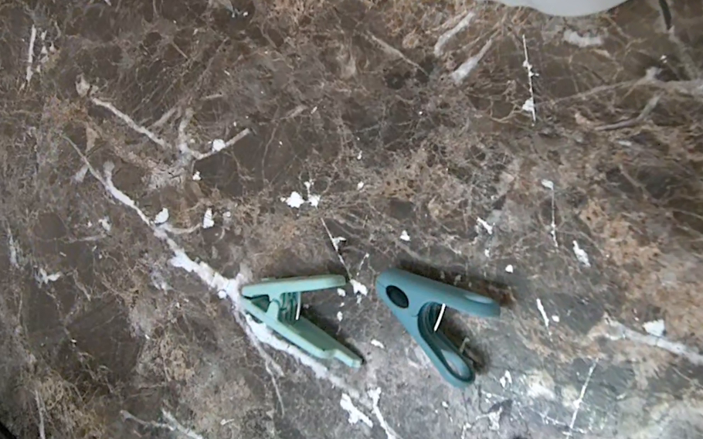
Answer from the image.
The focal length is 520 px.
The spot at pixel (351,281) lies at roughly 0.256 meters from the camera.
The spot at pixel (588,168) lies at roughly 0.189 meters from the camera.
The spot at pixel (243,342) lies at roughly 0.298 meters from the camera.
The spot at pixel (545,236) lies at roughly 0.199 meters from the camera.
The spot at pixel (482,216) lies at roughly 0.216 meters from the camera.
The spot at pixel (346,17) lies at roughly 0.259 meters from the camera.
